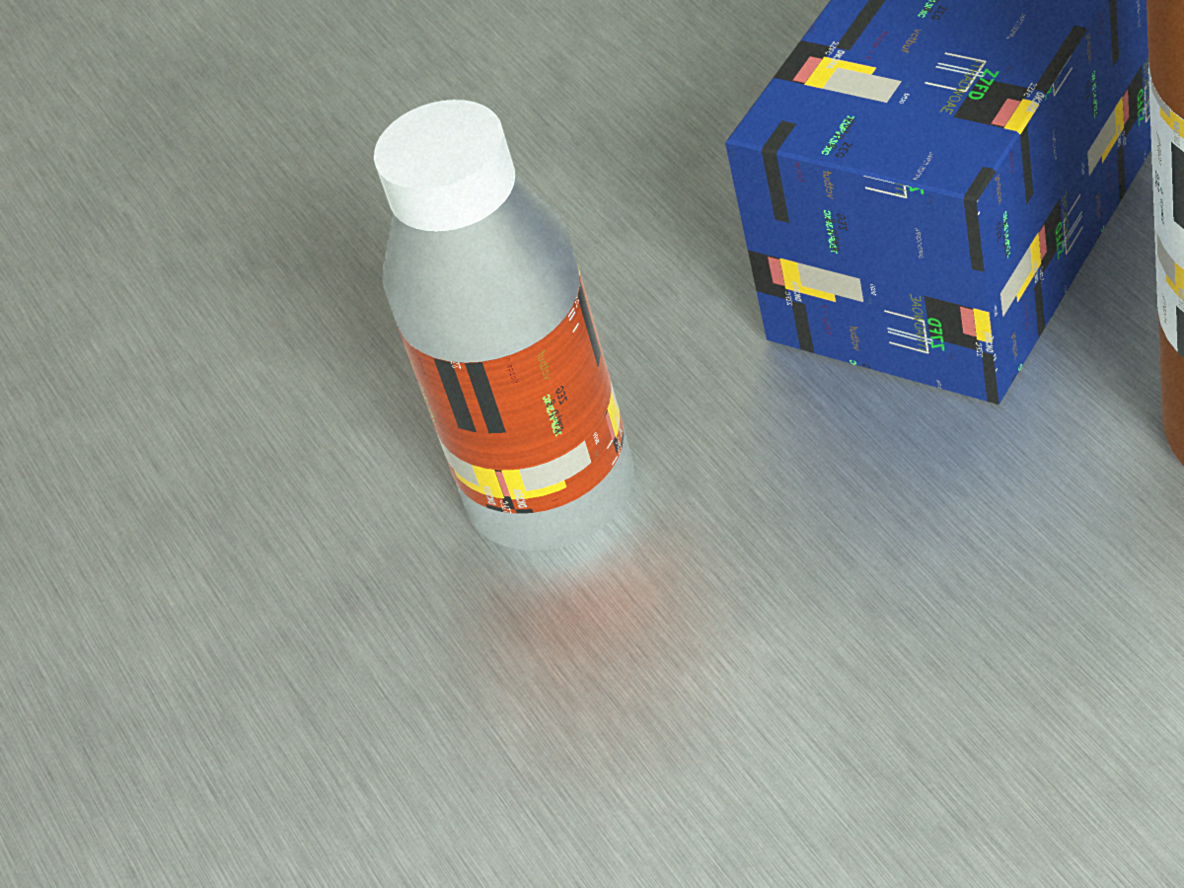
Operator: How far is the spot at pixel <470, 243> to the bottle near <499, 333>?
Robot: About 2.4 cm
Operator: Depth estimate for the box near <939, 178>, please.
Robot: About 57.0 cm
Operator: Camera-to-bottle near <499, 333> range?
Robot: About 55.7 cm
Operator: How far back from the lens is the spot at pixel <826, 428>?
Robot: About 62.3 cm
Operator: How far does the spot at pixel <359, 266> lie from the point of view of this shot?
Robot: About 70.1 cm
